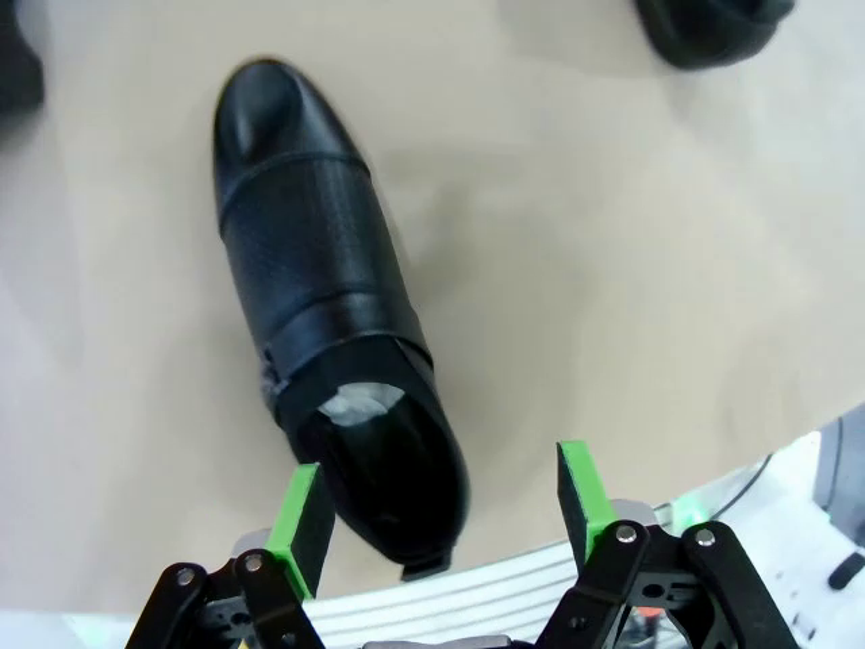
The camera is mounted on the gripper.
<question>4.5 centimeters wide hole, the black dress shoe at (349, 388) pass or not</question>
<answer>No.</answer>
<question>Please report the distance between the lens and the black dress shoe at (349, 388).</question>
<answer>190 millimeters.</answer>
